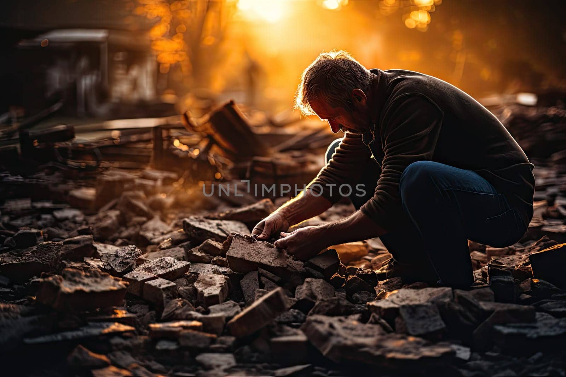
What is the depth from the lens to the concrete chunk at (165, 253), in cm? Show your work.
Edges: (139, 256), (186, 257)
Physical span parallel to the image plane ≈ 35.0 cm
Span in the image = √((186 - 139)² + (257 - 256)²) = 47 px
Focal length ≈ 420 px
Depth = focal length × physical span / span in the image = 420 × 35.0 / 47 = 312.8 cm
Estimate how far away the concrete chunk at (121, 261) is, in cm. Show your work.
Edges: (103, 267), (141, 253)
Physical span parallel to the image plane ≈ 27.4 cm
Span in the image = √((141 - 103)² + (267 - 253)²) = 40 px
Depth = focal length × physical span / span in the image = 420 × 27.4 / 40 = 287.7 cm
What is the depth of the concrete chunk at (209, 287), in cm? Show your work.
Edges: (194, 286), (228, 286)
Physical span parallel to the image plane ≈ 20.5 cm
Span in the image = 228 - 194 = 34 px
Depth = focal length × physical span / span in the image = 420 × 20.5 / 34 = 253.2 cm
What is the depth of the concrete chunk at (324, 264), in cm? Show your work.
Edges: (306, 266), (335, 249)
Physical span parallel to the image plane ≈ 21.0 cm
Span in the image = √((335 - 306)² + (266 - 249)²) = 34 px
Depth = focal length × physical span / span in the image = 420 × 21.0 / 34 = 259.4 cm
